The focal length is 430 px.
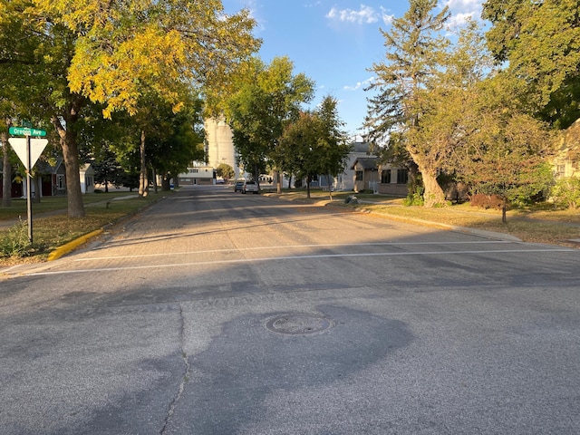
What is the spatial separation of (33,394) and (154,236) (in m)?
10.3

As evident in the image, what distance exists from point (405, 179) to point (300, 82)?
1860 cm

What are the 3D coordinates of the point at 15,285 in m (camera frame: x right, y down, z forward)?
(-4.73, 1.18, 7.36)

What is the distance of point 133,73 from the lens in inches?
435

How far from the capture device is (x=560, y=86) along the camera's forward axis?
24.5m

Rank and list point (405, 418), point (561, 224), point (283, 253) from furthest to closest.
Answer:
point (561, 224) → point (283, 253) → point (405, 418)

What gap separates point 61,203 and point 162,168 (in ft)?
57.5

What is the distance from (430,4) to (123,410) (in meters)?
32.9

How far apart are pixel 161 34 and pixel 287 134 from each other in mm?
24855

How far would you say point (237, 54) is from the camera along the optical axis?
43.7 ft

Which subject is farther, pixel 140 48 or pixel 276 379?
pixel 140 48

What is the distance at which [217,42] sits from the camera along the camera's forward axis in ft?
42.8

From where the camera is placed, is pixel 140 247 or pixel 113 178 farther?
pixel 113 178

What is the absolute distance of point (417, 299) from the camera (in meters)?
6.21

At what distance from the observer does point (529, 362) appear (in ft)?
13.4

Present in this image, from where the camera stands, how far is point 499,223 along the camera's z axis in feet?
53.1

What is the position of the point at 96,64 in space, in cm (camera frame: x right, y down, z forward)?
(-503, -397, 1109)

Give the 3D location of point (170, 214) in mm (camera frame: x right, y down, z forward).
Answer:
(-6258, -167, 22406)

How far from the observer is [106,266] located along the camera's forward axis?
8938mm

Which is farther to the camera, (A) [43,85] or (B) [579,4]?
(B) [579,4]

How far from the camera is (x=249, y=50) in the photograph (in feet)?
44.1

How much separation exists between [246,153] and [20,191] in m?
23.6

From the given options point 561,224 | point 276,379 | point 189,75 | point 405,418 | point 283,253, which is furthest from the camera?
point 561,224
